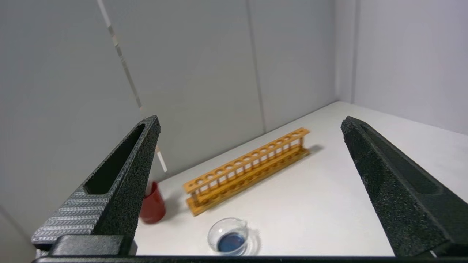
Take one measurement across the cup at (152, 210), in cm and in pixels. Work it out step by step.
Actual size ≈ 10.2 cm
Endpoints: (150, 224), (158, 187)
Apparent size = sqrt((158 - 150)^2 + (224 - 187)^2) = 38 px
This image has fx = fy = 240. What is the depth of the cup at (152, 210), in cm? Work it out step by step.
Distance from the camera = focal length * actual size / apparent size = 240 * 10.2 / 38 = 64.4 cm
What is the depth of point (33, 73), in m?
0.540
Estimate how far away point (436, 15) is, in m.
0.637
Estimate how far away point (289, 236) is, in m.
0.506
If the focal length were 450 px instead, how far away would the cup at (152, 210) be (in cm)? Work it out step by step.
Distance from the camera = focal length * actual size / apparent size = 450 * 10.2 / 38 = 120.8 cm
